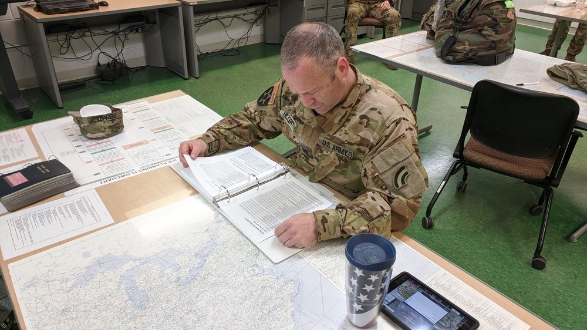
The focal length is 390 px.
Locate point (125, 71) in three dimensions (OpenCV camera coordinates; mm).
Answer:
(-1791, -997, 4164)

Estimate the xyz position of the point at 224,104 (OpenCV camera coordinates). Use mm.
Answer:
(-611, -533, 3465)

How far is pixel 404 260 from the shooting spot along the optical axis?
1005 mm

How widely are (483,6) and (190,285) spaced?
223 centimetres

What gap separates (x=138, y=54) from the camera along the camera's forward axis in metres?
4.29

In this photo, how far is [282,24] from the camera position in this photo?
16.5 feet

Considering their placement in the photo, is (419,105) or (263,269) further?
(419,105)

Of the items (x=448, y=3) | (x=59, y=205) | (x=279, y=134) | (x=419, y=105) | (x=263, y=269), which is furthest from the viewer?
(x=419, y=105)

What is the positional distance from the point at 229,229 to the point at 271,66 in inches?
141

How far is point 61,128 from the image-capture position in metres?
1.62

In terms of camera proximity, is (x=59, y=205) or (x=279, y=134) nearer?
(x=59, y=205)

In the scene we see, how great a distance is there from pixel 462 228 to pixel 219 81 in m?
2.77

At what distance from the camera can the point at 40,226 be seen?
3.61ft

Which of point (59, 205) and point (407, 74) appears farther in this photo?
point (407, 74)

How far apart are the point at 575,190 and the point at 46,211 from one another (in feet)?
9.31

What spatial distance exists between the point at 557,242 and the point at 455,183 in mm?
660

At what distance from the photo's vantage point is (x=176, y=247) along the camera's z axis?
104 cm

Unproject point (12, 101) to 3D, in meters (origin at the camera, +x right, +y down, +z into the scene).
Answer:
(-2.27, -0.52, 3.17)

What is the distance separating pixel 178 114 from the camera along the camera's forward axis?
5.78ft

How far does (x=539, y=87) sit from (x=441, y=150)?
35.5 inches

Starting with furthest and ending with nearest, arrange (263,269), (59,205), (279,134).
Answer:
(279,134)
(59,205)
(263,269)

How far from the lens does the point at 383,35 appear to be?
4.88m

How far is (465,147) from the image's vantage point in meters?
2.15
